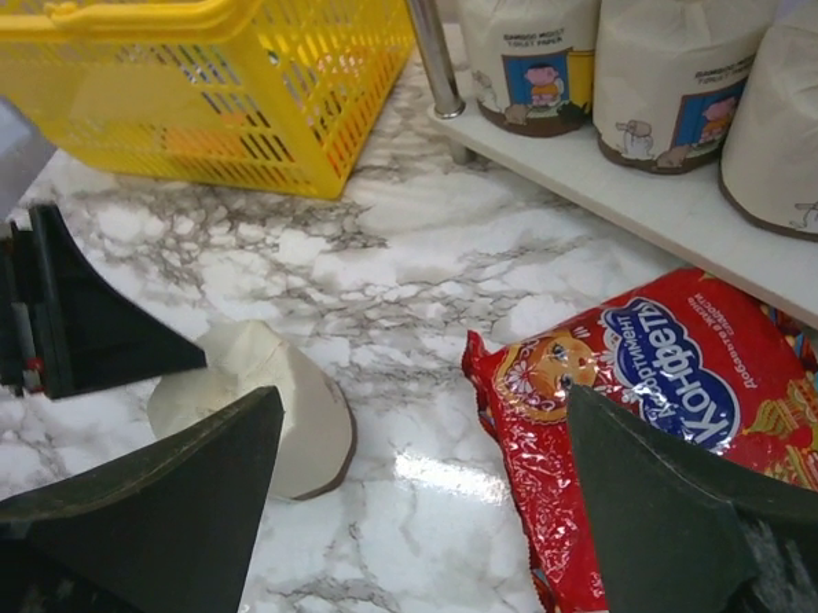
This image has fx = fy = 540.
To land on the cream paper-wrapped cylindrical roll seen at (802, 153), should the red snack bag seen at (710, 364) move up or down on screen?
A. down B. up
B

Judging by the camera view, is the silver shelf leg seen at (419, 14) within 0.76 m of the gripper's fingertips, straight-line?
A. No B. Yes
B

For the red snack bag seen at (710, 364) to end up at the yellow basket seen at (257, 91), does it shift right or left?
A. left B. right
A

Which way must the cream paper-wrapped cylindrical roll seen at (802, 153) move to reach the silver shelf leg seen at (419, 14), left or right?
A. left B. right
A

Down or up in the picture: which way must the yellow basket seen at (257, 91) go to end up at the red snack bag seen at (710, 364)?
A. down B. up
A

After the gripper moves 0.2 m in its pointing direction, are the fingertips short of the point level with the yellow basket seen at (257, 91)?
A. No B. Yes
B

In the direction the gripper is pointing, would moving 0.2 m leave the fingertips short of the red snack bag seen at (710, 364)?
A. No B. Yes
A

